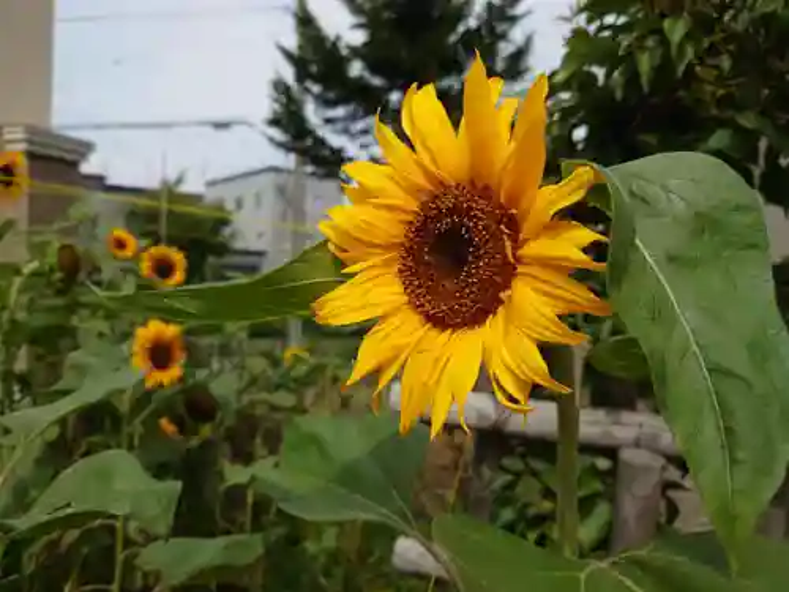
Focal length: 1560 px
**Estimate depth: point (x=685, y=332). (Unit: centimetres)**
60.3

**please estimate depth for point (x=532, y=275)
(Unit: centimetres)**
67.2

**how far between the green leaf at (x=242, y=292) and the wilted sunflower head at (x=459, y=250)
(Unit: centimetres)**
10.8

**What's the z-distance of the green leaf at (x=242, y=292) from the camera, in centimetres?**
73.7

